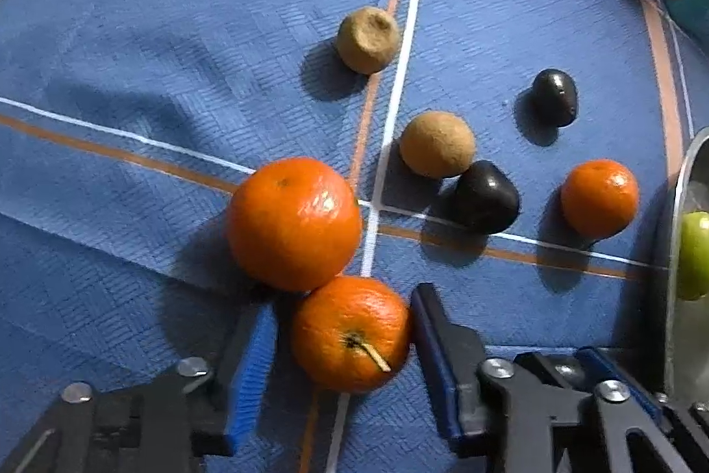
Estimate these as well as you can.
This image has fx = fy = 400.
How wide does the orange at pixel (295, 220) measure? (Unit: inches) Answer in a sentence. The orange at pixel (295, 220) is approximately 1.5in in width.
